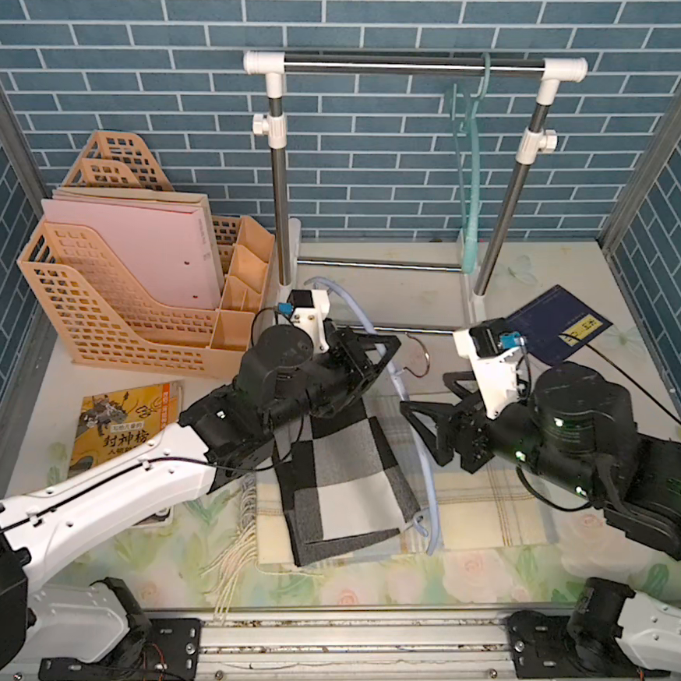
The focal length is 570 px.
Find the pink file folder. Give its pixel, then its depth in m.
(169, 255), 0.923 m
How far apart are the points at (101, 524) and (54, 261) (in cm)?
56.8
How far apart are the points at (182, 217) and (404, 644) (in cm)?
67.1
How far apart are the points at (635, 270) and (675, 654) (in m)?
0.795
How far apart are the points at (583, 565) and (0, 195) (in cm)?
113.5
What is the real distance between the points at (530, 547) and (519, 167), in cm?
55.9
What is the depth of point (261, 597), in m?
0.800
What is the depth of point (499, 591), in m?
0.805
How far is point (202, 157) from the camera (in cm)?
110.1
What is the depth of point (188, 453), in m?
0.533
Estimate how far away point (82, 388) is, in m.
1.007
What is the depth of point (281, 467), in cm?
88.1
